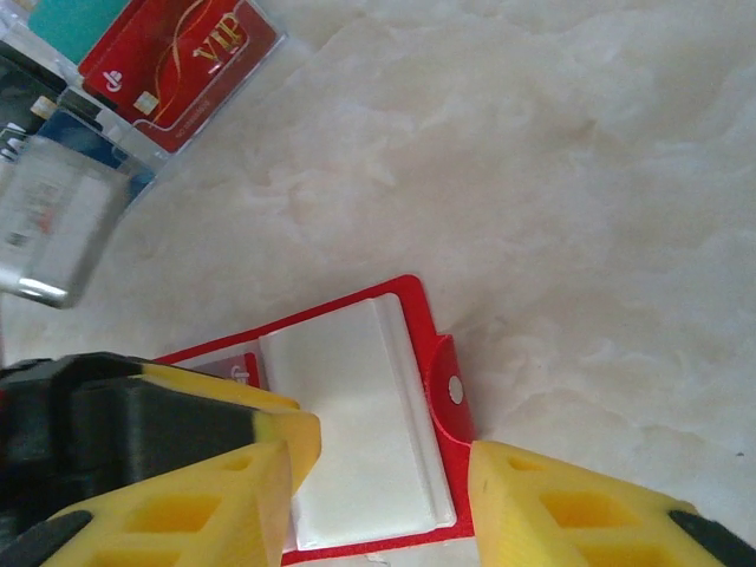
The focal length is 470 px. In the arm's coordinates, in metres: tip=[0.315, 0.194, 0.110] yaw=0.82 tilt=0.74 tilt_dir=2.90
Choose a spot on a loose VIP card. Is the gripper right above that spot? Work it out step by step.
Loose VIP card: pixel (177, 59)
Going straight down, the gripper lands at: (465, 427)
Gap right in the picture ~ -0.142 m
Gap up in the picture ~ 0.178 m
Picture right, in the arm's axes = (cos(yaw), sin(yaw)) = (cos(0.82), sin(0.82)) = (0.682, 0.731)
Picture up, in the arm's axes = (-sin(yaw), cos(yaw)) = (-0.731, 0.682)
Move = gap right * picture right + gap up * picture up = -0.142 * (0.682, 0.731) + 0.178 * (-0.731, 0.682) = (-0.227, 0.018) m
New position = tip + move = (0.315, 0.194) + (-0.227, 0.018) = (0.088, 0.212) m
Distance to move = sqrt((-0.227)**2 + 0.018**2) = 0.228 m
Lined up (within 0.02 m)? 0.228 >= 0.02, so no
